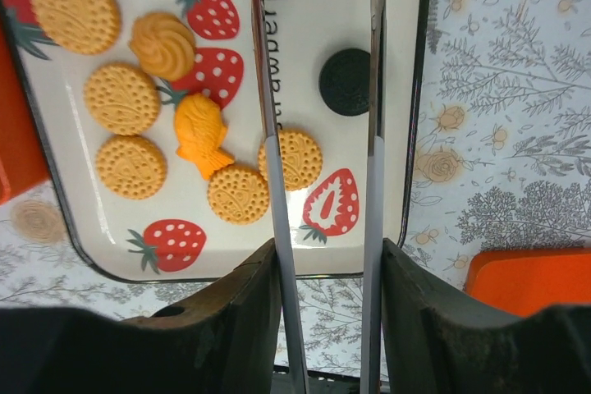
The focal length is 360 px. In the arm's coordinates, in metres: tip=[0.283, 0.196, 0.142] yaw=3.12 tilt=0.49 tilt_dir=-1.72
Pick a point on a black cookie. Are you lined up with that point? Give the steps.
Black cookie: at (345, 80)
Spot straight below the gripper: (320, 161)
Gap right in the image ≈ 0.019 m
Gap up in the image ≈ 0.058 m
Image right, in the arm's axes = (cos(yaw), sin(yaw)) = (cos(3.12), sin(3.12)) = (-1.000, 0.022)
Image up, in the arm's axes = (-sin(yaw), cos(yaw)) = (-0.022, -1.000)
Move = gap right × image right + gap up × image up = 0.019 × (-1.000, 0.022) + 0.058 × (-0.022, -1.000) = (-0.020, -0.058) m
New position = tip + move = (0.283, 0.196) + (-0.020, -0.058) = (0.263, 0.138) m
Distance to move = √((-0.020)² + (-0.058)²) = 0.061 m
Lined up (within 0.02 m)? 0.061 ≥ 0.02, so no
